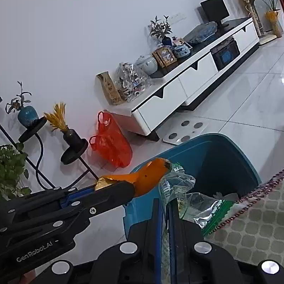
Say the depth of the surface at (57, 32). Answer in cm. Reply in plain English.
Looks like 139 cm.

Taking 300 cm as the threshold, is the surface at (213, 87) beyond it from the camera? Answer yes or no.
no

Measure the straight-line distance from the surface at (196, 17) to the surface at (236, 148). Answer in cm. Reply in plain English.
Estimated: 230 cm.

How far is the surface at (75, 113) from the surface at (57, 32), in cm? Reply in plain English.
I get 64 cm.

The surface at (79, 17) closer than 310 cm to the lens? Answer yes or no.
yes

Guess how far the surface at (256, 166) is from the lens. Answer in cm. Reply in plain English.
Maybe 104 cm.

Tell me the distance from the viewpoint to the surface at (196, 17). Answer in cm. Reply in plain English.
Around 208 cm.

